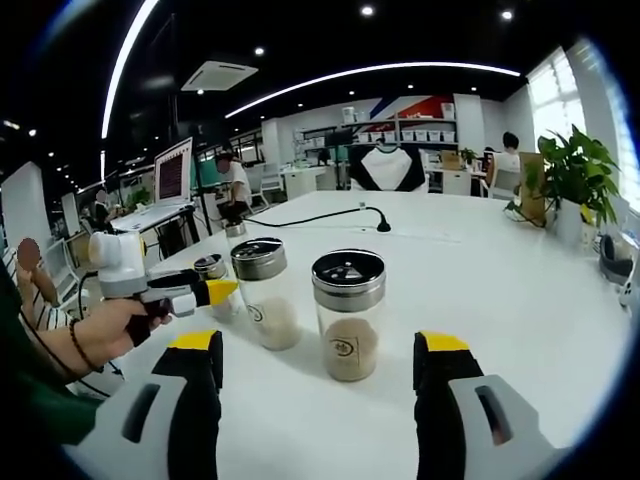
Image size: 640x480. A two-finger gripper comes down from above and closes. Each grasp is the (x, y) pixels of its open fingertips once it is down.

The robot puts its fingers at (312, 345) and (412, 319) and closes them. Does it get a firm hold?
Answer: No

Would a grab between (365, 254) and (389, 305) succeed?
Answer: No

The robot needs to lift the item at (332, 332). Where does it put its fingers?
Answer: [[301, 299], [396, 294]]

